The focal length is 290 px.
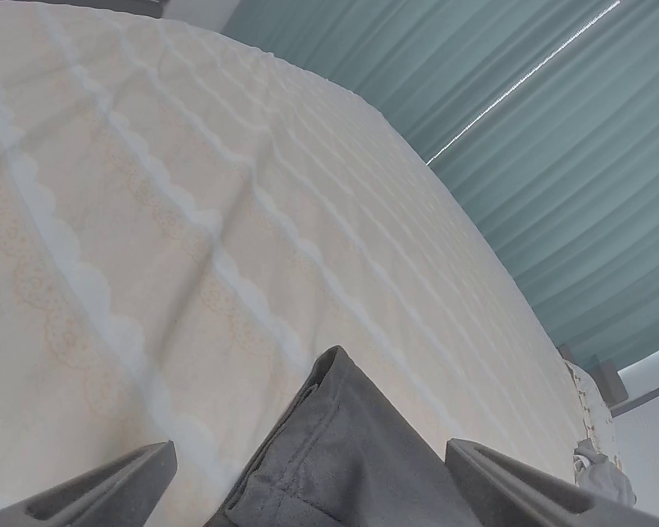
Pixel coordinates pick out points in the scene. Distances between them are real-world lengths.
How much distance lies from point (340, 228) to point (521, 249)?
153.9cm

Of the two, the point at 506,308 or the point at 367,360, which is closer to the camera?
the point at 367,360

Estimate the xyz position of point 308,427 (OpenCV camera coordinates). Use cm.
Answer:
(-0.9, 7.6, 12.2)

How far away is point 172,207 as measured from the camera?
0.521ft

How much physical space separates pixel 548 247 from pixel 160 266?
1764 mm

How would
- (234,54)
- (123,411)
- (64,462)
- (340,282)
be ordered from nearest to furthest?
(64,462)
(123,411)
(340,282)
(234,54)

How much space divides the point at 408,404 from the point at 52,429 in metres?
0.21

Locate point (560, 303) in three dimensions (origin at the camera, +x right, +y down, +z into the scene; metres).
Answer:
(1.323, 0.187, 1.412)

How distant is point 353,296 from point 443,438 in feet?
0.46

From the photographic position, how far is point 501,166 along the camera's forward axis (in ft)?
4.50

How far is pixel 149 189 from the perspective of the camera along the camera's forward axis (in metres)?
0.16

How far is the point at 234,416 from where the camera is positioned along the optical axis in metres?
0.12

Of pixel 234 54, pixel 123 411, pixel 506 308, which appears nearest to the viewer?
pixel 123 411

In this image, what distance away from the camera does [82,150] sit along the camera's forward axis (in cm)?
13.7

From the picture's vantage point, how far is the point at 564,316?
55.91 inches

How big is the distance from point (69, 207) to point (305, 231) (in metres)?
0.17

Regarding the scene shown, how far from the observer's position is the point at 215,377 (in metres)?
0.12

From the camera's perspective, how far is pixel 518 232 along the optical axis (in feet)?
4.65

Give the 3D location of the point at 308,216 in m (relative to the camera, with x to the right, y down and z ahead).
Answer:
(-0.018, -0.042, 0.259)

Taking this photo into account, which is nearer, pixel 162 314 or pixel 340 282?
pixel 162 314

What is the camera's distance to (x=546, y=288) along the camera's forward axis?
1.43 m

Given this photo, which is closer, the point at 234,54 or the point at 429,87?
the point at 234,54

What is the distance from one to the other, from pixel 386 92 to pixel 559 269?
132.9 centimetres
